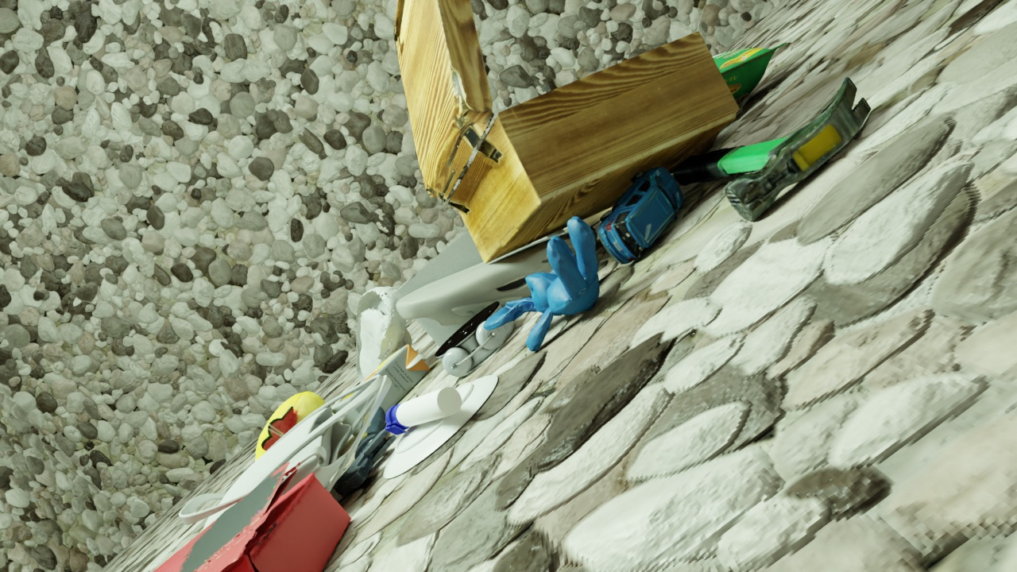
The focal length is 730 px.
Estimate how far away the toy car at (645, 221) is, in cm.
68.7
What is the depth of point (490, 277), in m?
0.87
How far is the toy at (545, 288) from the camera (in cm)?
64.6
